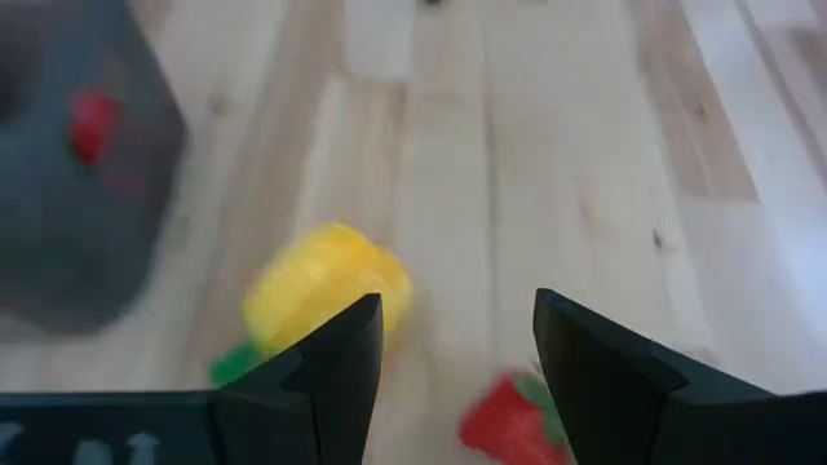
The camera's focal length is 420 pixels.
In the picture, if the strawberry at column 511, row 416 slid a little to the left, would the sideways gap between the strawberry at column 511, row 416 and the lemon at column 330, row 287 widen?
no
Which direction, left or right, is a sideways-moving arm going if it passes over the lemon at column 330, row 287 before the strawberry at column 511, row 416?
right
With y pointing up, when moving the mouse from the strawberry at column 511, row 416 to the lemon at column 330, row 287, is the vertical offset positive or negative?
positive
